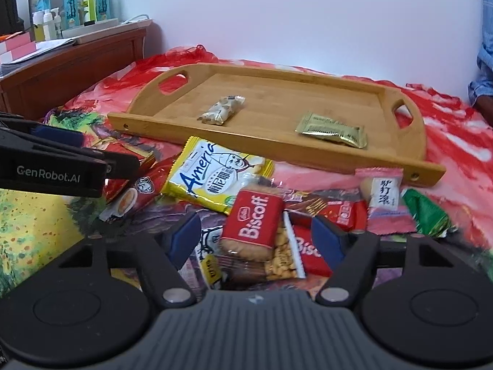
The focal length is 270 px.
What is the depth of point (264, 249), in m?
0.163
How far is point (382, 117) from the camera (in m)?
0.353
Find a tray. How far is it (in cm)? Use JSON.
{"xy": [279, 96], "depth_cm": 39.8}
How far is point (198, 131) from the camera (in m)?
0.271
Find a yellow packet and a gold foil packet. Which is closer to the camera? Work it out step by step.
Yellow packet: pixel (208, 173), depth ~ 23.1 cm
Gold foil packet: pixel (315, 126), depth ~ 29.3 cm
Compare the depths: 23.1 < 29.3
Answer: yellow packet
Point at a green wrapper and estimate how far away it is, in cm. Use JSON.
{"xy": [432, 221], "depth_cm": 17.8}
